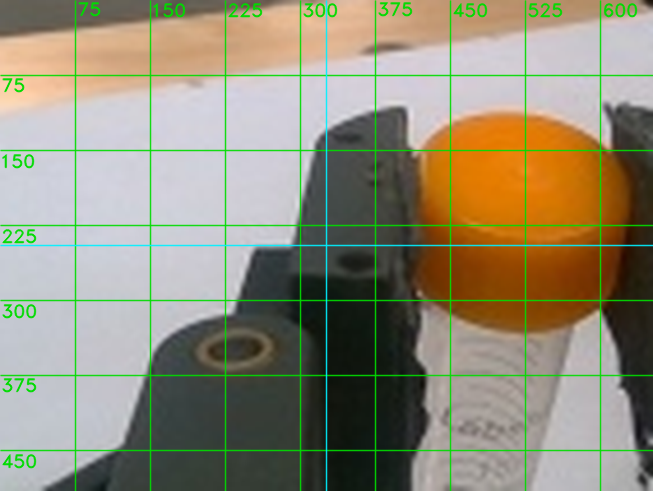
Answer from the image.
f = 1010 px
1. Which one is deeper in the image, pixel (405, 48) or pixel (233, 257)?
Pixel (405, 48)
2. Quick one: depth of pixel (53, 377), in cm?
34.1 cm
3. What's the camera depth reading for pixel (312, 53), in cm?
58.7 cm
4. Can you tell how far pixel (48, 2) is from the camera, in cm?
195.7 cm
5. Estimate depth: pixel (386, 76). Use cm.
54.0 cm
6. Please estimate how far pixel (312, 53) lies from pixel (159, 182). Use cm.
18.7 cm
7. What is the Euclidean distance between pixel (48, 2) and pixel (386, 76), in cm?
157.2 cm
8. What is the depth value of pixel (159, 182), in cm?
43.3 cm
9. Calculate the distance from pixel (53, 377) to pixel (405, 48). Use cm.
34.3 cm
